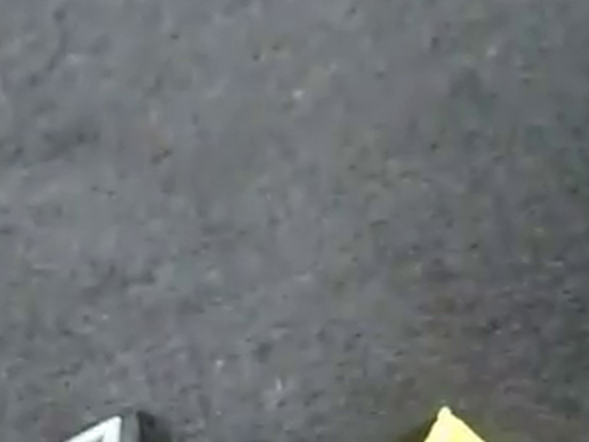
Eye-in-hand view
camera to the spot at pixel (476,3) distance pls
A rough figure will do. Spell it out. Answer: eleven centimetres
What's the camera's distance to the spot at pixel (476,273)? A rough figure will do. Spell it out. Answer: eleven centimetres
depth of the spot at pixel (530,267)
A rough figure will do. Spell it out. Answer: twelve centimetres
